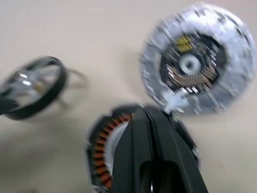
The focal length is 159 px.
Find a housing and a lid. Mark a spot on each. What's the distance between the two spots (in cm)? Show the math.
Housing: pixel (105, 151), depth ~ 13.2 cm
Lid: pixel (197, 60), depth ~ 13.6 cm
Difference across the image ~ 11.0 cm
Depth difference = 13.6 - 13.2 = 0.4 cm
Total distance = sqrt(difference across the image**2 + depth difference**2) = sqrt(11.0**2 + 0.4**2) = 11.0 cm
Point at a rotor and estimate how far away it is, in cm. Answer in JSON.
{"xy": [32, 87], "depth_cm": 16.5}
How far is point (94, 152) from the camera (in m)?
0.130
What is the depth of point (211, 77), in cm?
13.3
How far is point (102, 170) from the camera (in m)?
0.122
